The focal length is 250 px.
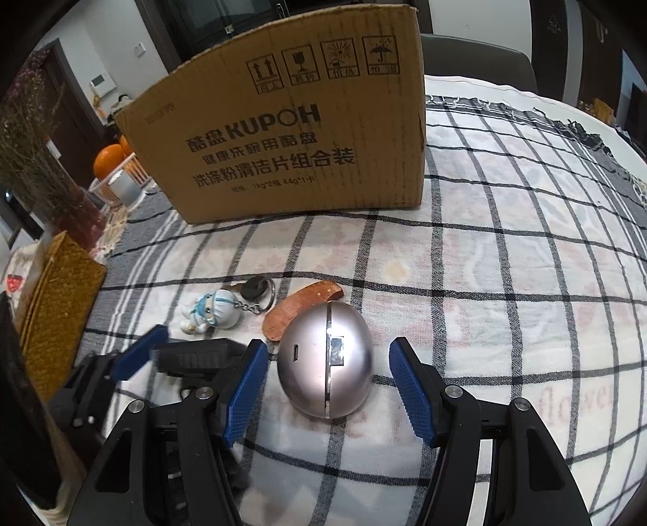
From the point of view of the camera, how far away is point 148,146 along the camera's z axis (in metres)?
0.142

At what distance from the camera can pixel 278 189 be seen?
18.2 cm

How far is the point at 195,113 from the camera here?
121 mm

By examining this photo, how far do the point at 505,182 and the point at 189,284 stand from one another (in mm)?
308

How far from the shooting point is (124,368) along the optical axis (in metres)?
0.118

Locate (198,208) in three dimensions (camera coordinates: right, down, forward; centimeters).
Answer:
(-12.3, -6.7, 20.9)

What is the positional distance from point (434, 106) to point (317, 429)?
1.357 ft

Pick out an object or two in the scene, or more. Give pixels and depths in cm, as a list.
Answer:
- silver egg-shaped gadget (326, 360): 11.1 cm
- black light (194, 356): 12.9 cm
- tablecloth (506, 263): 14.3 cm

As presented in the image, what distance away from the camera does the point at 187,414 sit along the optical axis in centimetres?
6.3

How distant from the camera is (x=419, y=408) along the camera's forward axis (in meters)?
0.072

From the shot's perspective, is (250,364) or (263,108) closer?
(250,364)

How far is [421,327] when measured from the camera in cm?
13.7

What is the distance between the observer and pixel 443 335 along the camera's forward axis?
0.431 feet

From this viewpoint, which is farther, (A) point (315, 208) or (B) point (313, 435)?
(A) point (315, 208)

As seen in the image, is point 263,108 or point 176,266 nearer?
point 263,108

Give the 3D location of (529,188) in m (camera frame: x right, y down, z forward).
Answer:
(0.197, -0.087, 0.171)

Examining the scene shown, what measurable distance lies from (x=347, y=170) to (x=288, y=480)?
0.198 meters

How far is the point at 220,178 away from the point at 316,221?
0.087 m
